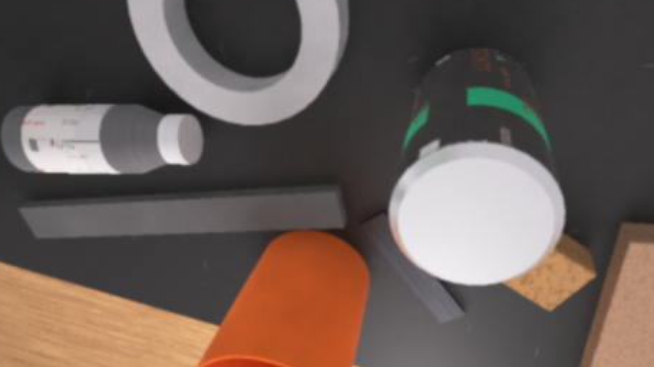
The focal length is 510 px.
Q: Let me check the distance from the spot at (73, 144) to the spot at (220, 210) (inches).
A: 4
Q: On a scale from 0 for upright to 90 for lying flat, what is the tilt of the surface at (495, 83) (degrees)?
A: 0
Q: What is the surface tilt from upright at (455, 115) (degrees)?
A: 0
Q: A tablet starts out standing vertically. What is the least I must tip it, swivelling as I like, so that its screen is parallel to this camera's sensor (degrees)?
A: 56
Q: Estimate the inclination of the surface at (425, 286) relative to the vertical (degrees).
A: 90
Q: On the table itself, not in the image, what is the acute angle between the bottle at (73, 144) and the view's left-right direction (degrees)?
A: 7
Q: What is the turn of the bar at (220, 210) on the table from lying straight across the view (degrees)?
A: 12
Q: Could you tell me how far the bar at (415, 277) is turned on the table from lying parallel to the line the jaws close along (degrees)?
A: 54
